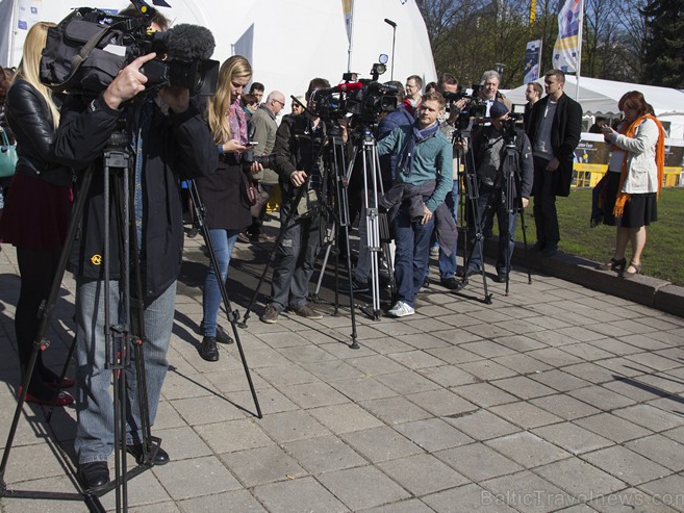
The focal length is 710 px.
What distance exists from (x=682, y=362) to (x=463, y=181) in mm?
3587

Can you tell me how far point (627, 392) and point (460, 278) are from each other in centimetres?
328

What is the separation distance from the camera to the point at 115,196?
2.92 meters

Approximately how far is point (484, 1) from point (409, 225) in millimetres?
39140

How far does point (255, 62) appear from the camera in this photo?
20.0 m

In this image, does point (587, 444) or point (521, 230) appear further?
point (521, 230)

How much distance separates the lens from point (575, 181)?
19180 millimetres

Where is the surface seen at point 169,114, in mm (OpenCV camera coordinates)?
(-772, -632, 3164)

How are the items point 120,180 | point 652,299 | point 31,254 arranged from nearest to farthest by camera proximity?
1. point 120,180
2. point 31,254
3. point 652,299

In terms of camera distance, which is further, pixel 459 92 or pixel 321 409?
pixel 459 92

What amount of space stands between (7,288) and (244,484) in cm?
390

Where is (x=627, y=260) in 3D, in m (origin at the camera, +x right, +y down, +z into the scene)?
(3.52, 0.05, 8.84)

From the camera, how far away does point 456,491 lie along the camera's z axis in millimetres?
3456

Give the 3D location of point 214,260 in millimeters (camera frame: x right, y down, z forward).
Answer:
(-634, 21, 3540)

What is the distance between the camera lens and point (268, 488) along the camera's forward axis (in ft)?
10.9

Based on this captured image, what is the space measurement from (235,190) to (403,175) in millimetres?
1870

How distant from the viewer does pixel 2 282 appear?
6.43 m

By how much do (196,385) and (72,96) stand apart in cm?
215

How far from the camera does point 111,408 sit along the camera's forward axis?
3.17 m

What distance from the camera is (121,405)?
9.46ft

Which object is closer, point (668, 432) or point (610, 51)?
point (668, 432)

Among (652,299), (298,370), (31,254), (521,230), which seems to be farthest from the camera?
(521,230)

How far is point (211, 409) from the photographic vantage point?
4166 millimetres
